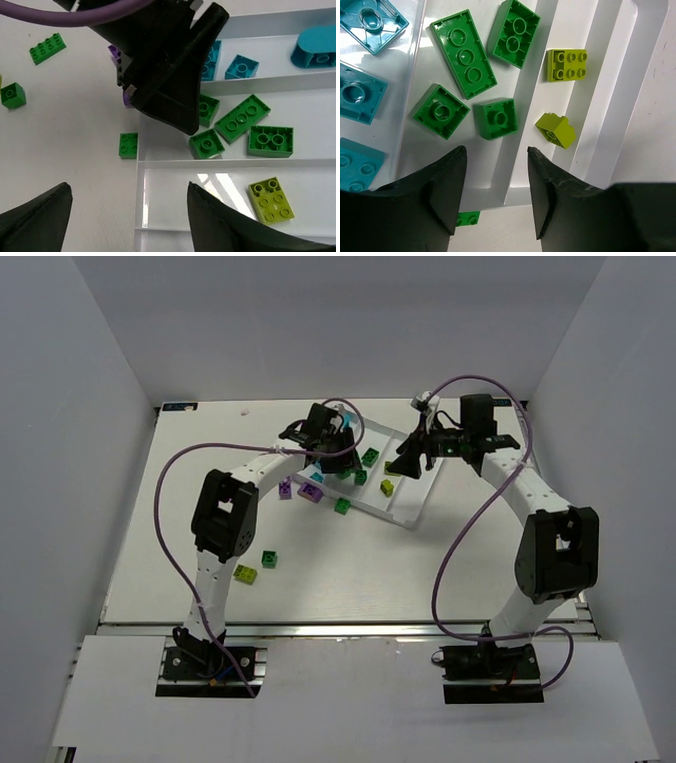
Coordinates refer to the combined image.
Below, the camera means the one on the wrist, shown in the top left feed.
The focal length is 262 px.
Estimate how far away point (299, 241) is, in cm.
7.4
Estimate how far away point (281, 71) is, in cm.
34.8
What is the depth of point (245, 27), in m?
0.358
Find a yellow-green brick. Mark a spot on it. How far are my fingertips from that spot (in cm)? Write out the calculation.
Where the fingertips would meet: pixel (129, 189), depth ~ 14.9 cm
Yellow-green brick: pixel (271, 200), depth ~ 28.6 cm
Forward = object depth - fingertip depth = 28.6 - 14.9 = 13.7 cm
Right of the fingertips ~ 15.1 cm
Down from the fingertips ~ 2.7 cm
Straight-line distance = sqrt(forward**2 + right**2 + down**2) = sqrt(13.7**2 + 15.1**2 + 2.7**2) = 20.6 cm
